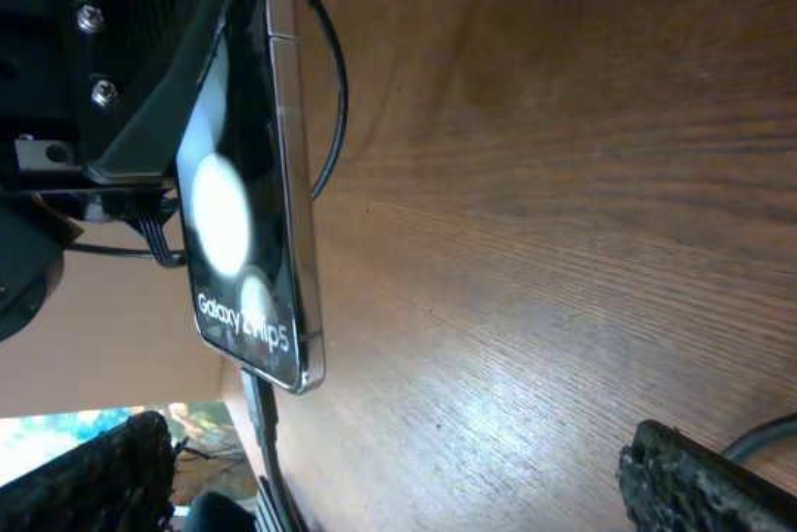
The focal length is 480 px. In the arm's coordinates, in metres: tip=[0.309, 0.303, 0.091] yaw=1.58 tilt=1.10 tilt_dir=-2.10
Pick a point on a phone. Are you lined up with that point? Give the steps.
Phone: at (242, 182)
Where the gripper would land if lowered straight down: (687, 387)
Offset right in the image ≈ -0.042 m
Offset up in the image ≈ 0.056 m
Image right, in the arm's axes = (cos(yaw), sin(yaw)) = (cos(1.58), sin(1.58)) = (-0.009, 1.000)
Image up, in the arm's axes = (-sin(yaw), cos(yaw)) = (-1.000, -0.009)
Move = offset right · image right + offset up · image up = -0.042 · (-0.009, 1.000) + 0.056 · (-1.000, -0.009) = (-0.056, -0.043) m
Goal = tip + move = (0.309, 0.303) + (-0.056, -0.043) = (0.253, 0.260) m
Distance to move = √((-0.056)² + (-0.043)²) = 0.071 m
Lined up (within 0.02 m)? 0.071 ≥ 0.02, so no
